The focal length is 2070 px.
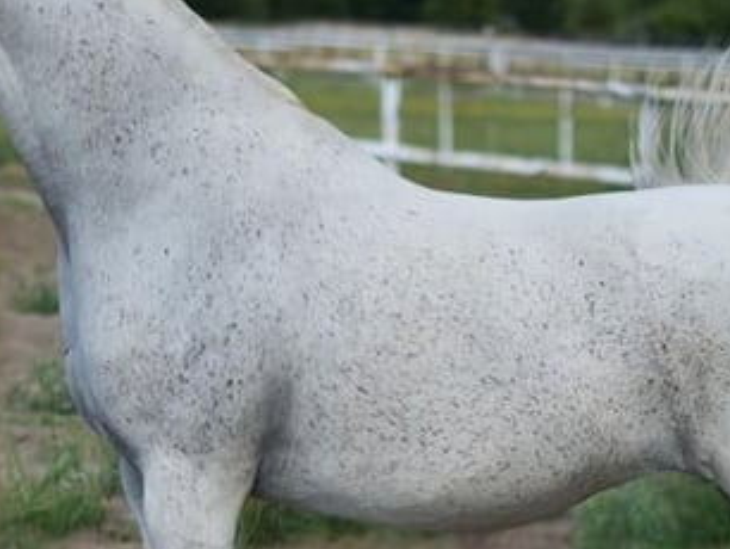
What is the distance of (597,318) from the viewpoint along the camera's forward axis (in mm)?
4420

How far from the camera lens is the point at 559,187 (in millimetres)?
17217

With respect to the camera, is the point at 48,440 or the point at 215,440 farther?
the point at 48,440

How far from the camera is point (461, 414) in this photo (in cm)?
443

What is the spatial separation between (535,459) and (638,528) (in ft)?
10.8

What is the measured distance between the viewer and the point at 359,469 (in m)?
4.49

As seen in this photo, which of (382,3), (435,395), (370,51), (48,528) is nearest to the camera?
(435,395)

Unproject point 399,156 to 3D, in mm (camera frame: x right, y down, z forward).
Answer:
(237, -802, 14144)

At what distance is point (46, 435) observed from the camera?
8.86 m

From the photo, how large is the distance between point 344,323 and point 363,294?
0.24ft

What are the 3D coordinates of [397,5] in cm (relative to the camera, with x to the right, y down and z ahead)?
(72, -598, 4649)

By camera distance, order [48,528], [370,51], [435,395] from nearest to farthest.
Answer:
1. [435,395]
2. [48,528]
3. [370,51]

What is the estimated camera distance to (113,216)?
462 centimetres

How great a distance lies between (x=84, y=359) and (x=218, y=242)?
397 mm

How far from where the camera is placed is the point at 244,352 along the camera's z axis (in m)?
4.45

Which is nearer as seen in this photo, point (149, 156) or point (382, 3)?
point (149, 156)

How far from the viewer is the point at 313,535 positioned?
7864 millimetres

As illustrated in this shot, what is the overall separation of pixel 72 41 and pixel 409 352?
1036mm

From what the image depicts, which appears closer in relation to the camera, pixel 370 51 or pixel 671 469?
pixel 671 469

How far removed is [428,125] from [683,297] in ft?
89.7

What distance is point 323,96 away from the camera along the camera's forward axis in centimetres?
3694

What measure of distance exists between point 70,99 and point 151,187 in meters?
0.28

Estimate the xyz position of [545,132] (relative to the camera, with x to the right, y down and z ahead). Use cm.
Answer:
(262, -206, 3014)
